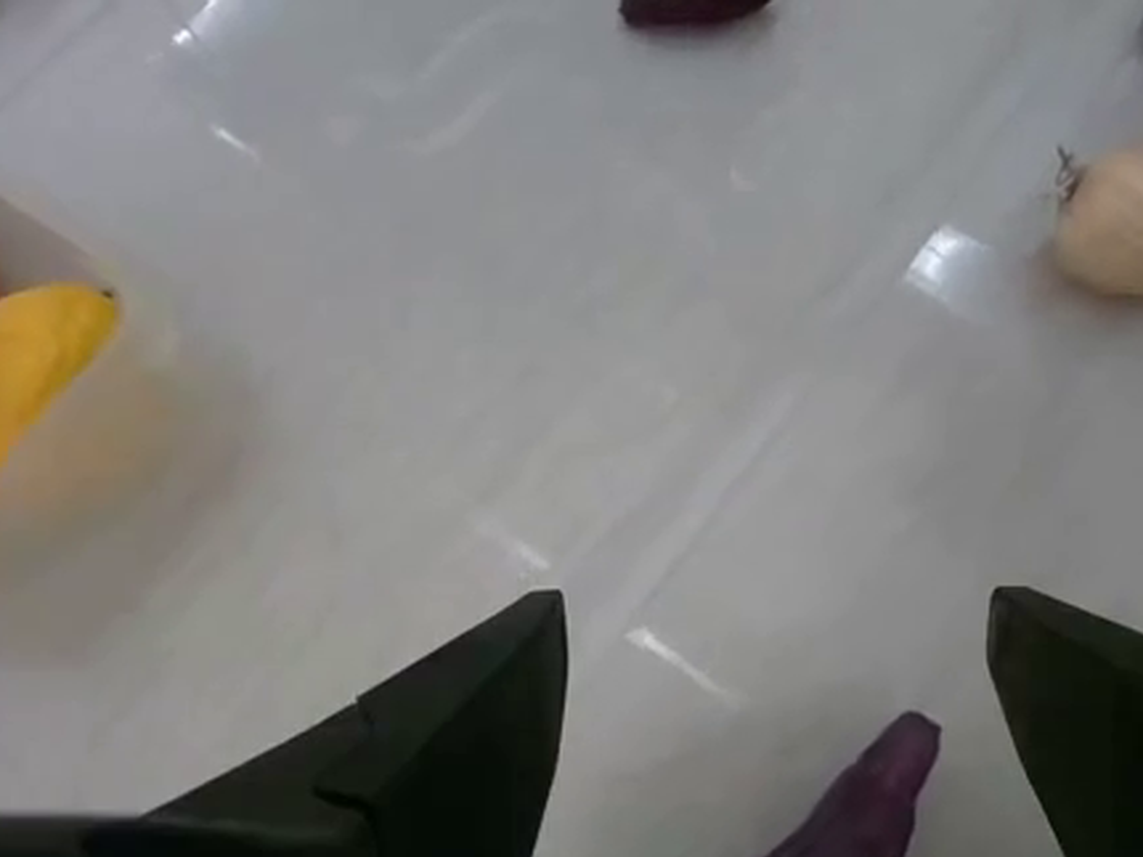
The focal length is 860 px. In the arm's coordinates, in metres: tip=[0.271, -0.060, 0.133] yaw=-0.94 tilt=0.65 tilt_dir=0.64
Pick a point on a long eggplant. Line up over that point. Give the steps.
Long eggplant: pixel (826, 847)
Going straight down, the gripper lands at: (733, 701)
Gap right in the image ~ 0.021 m
Gap up in the image ~ -0.037 m
Image right, in the arm's axes = (cos(yaw), sin(yaw)) = (cos(-0.94), sin(-0.94)) = (0.590, -0.808)
Image up, in the arm's axes = (-sin(yaw), cos(yaw)) = (0.808, 0.590)
Move = gap right * image right + gap up * image up = 0.021 * (0.590, -0.808) + (-0.037) * (0.808, 0.590) = (-0.018, -0.039) m
Goal = tip + move = (0.271, -0.060) + (-0.018, -0.039) = (0.253, -0.099) m
Length of the move = sqrt((-0.018)**2 + (-0.039)**2) = 0.043 m
Lined up before the move (within 0.02 m)? 0.043 >= 0.02, so no
